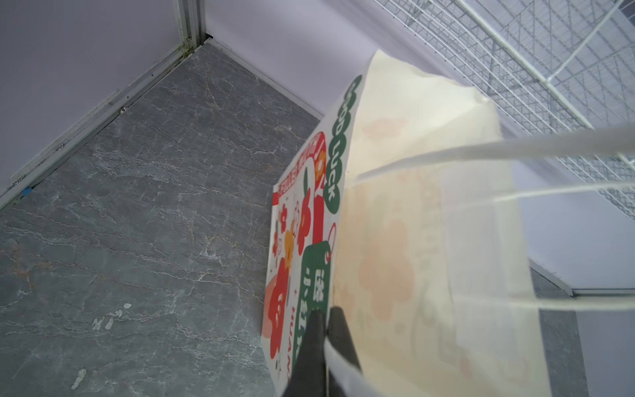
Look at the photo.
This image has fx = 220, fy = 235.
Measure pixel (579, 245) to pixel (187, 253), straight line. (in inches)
Roughly 32.7 in.
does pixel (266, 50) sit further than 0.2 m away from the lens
Yes.
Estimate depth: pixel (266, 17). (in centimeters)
Roughly 38.9 cm.
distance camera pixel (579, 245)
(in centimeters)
Roughly 52.9 cm.
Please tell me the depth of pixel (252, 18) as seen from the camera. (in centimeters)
Roughly 39.8 cm.
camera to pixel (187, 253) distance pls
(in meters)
Roughly 0.309 m.
